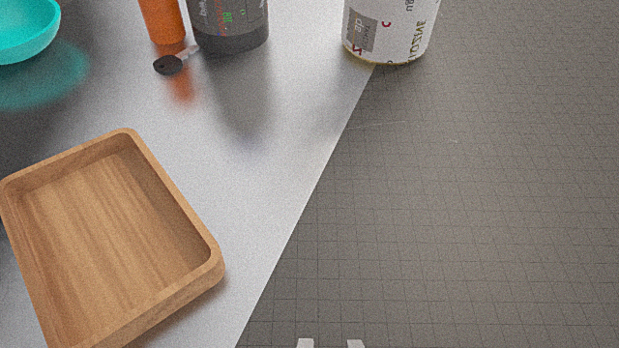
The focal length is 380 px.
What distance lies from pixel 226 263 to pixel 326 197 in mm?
61

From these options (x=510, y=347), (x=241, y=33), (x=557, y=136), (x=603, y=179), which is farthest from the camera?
(x=241, y=33)

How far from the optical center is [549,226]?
196mm

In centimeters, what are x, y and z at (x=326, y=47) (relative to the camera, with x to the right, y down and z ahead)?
(1.3, -9.6, 29.2)

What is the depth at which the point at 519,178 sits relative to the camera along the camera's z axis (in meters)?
0.216

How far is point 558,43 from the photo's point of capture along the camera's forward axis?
0.304 metres

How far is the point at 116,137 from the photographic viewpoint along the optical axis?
210 millimetres

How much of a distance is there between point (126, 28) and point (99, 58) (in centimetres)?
4.1

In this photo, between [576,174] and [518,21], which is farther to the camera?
[518,21]

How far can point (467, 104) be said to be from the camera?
0.255 metres

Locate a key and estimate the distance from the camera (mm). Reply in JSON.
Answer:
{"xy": [173, 61], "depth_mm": 271}

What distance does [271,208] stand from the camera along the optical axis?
0.199 meters

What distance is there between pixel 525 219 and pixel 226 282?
153 millimetres

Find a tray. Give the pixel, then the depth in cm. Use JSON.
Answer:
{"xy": [105, 242], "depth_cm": 18.1}

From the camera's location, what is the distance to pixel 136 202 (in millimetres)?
195

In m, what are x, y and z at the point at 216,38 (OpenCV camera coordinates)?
(-0.067, -0.097, 0.274)

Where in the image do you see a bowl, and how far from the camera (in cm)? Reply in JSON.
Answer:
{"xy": [24, 25], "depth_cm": 29.2}

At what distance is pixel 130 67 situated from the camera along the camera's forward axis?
27.1cm

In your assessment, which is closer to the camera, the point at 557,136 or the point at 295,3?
the point at 557,136

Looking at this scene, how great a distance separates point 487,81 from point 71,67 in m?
0.294
